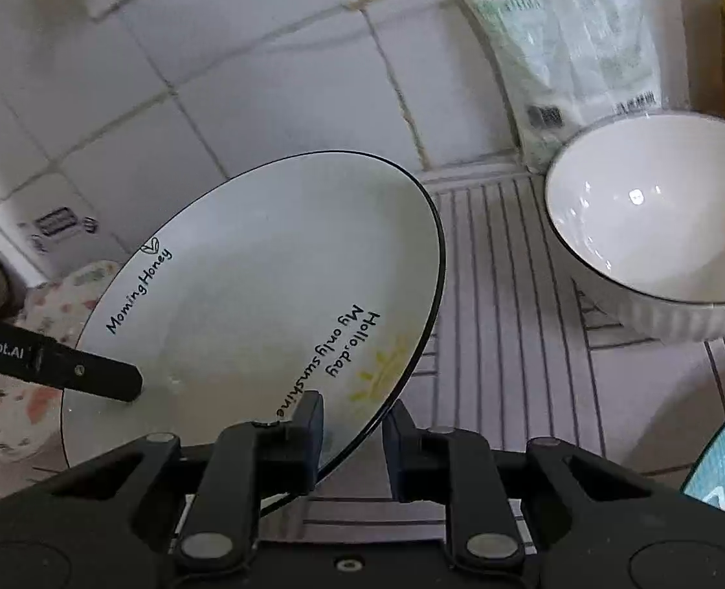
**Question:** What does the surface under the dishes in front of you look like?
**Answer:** It is a pale surface patterned with dark lines and stripes.

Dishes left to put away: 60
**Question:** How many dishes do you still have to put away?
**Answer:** 60 dishes

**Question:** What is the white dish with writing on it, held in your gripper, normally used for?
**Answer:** It is a plate, normally used for serving food.

**Question:** Depth to the salt bag at [569, 38], please.
**Answer:** approx. 214 millimeters

**Question:** Is pixel [113, 173] nearer the camera than the striped mat at [491, 265], or is it the reverse?
**Answer:** the striped mat at [491, 265]

**Question:** Range to the white bowl at [679, 226]?
**Answer:** approx. 200 millimeters

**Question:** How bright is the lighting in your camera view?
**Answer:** Fairly dim, but clear enough to see

